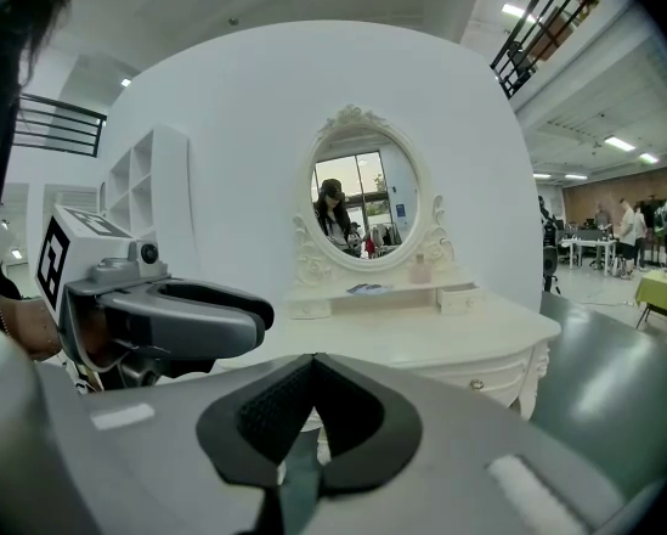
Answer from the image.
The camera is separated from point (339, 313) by 69.6cm.
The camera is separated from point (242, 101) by 71.7cm.
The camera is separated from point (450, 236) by 68.3cm.
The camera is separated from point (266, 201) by 77.7cm.
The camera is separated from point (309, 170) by 71.2cm.
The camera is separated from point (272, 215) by 78.0cm.
